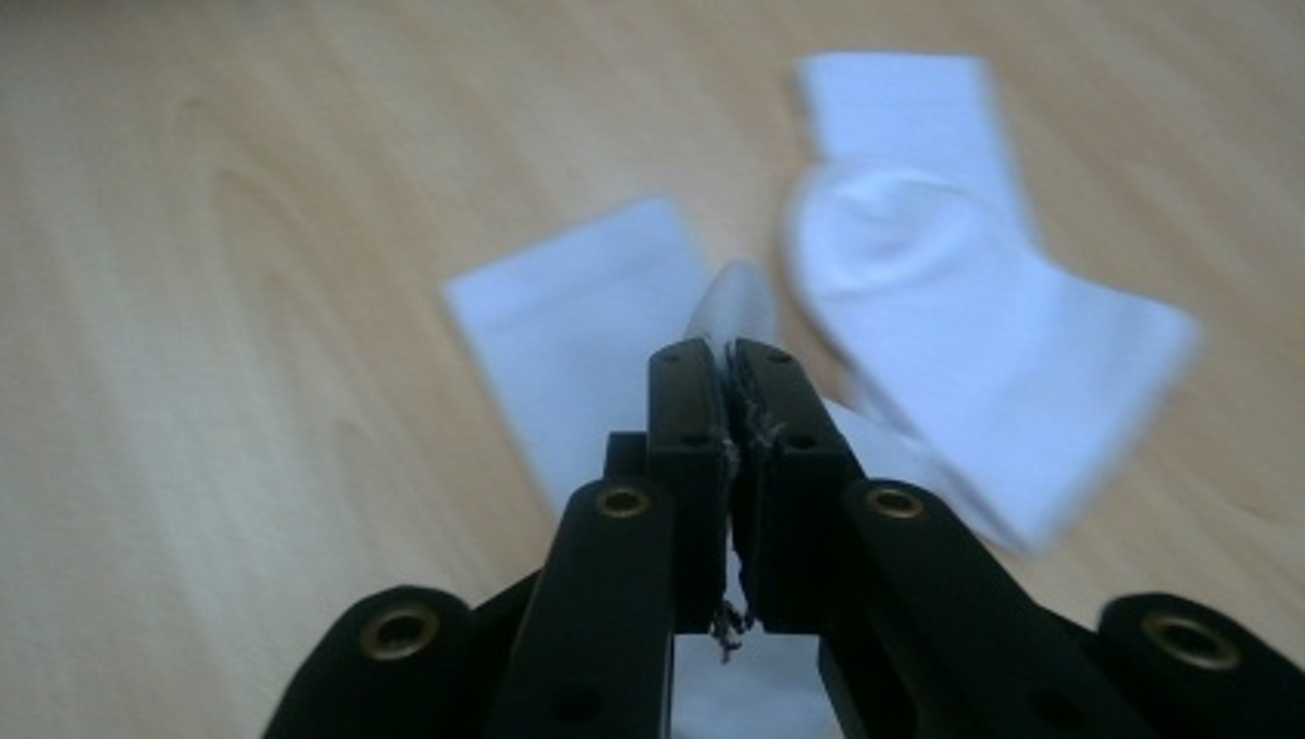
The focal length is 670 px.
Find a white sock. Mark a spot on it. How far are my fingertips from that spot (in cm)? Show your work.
Where the fingertips would meet: pixel (704, 408), depth ~ 11.2 cm
White sock: pixel (1014, 361), depth ~ 20.4 cm
Forward = object depth - fingertip depth = 20.4 - 11.2 = 9.2 cm
Right of the fingertips ~ 10.2 cm
Down from the fingertips ~ -0.9 cm
Straight-line distance = sqrt(forward**2 + right**2 + down**2) = sqrt(9.2**2 + 10.2**2 + (-0.9)**2) = 13.8 cm
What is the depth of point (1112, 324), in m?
0.202
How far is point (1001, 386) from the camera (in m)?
0.198
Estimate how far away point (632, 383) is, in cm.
18.6
